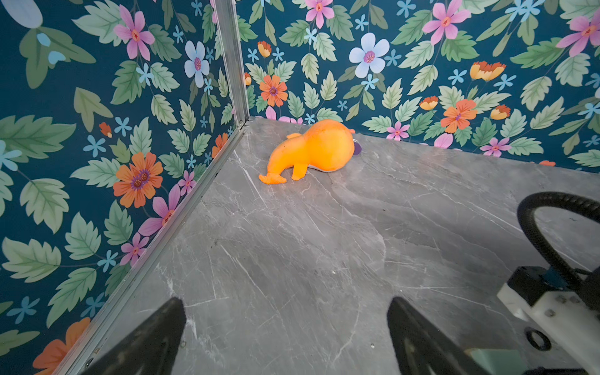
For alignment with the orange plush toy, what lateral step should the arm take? 7 cm right
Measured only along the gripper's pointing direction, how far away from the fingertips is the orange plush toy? 37 cm
